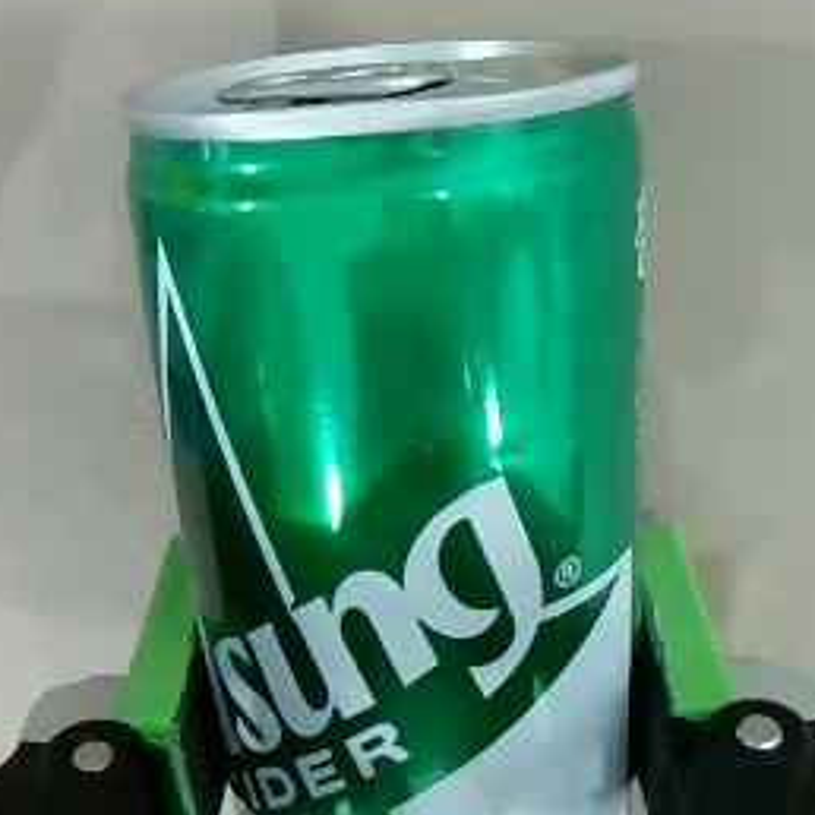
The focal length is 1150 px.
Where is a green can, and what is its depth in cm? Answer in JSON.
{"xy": [386, 418], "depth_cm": 9.8}
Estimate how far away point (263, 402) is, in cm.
9.9
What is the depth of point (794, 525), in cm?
15.1
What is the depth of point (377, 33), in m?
0.137
